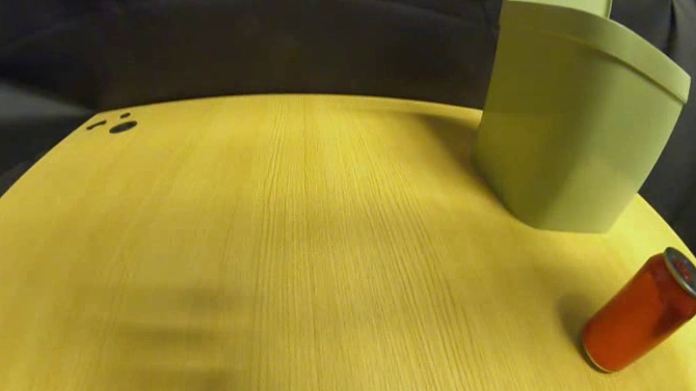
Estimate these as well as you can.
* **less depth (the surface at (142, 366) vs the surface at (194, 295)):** the surface at (142, 366)
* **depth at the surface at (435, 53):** 572 mm
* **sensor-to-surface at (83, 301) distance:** 185 mm
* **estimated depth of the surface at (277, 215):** 299 mm
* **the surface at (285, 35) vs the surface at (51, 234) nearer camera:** the surface at (51, 234)
